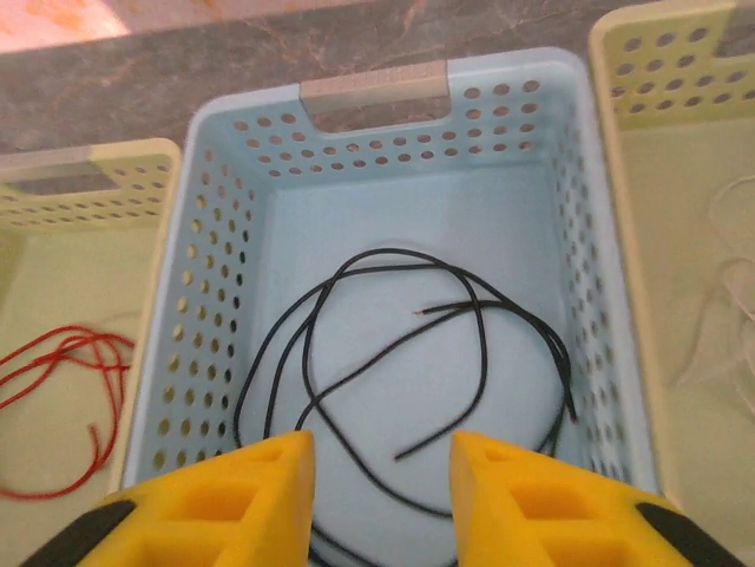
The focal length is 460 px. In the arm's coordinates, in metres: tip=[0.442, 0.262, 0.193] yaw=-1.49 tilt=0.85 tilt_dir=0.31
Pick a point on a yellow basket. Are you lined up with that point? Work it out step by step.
Yellow basket: pixel (79, 253)
Where the gripper would land if it went straight down: (459, 455)
Offset right in the picture ≈ -0.279 m
Offset up in the picture ≈ 0.143 m
Picture right, in the arm's axes = (cos(yaw), sin(yaw)) = (cos(-1.49), sin(-1.49)) = (0.081, -0.997)
Picture up, in the arm's axes = (-sin(yaw), cos(yaw)) = (0.997, 0.081)
Move = offset right × picture right + offset up × picture up = -0.279 × (0.081, -0.997) + 0.143 × (0.997, 0.081) = (0.120, 0.290) m
Goal = tip + move = (0.442, 0.262) + (0.120, 0.290) = (0.562, 0.552) m
Length of the move = √(0.120² + 0.290²) = 0.314 m
Lined up (within 0.02 m)? 0.314 ≥ 0.02, so no
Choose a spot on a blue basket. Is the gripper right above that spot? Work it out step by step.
Blue basket: pixel (493, 188)
Where the gripper would land if it went straight down: (459, 455)
Offset right in the picture ≈ 0.030 m
Offset up in the picture ≈ 0.158 m
Picture right, in the arm's axes = (cos(yaw), sin(yaw)) = (cos(-1.49), sin(-1.49)) = (0.081, -0.997)
Picture up, in the arm's axes = (-sin(yaw), cos(yaw)) = (0.997, 0.081)
Move = offset right × picture right + offset up × picture up = 0.030 × (0.081, -0.997) + 0.158 × (0.997, 0.081) = (0.160, -0.017) m
Goal = tip + move = (0.442, 0.262) + (0.160, -0.017) = (0.602, 0.245) m
Length of the move = √(0.160² + (-0.017)²) = 0.161 m
Lined up (within 0.02 m)? 0.161 ≥ 0.02, so no
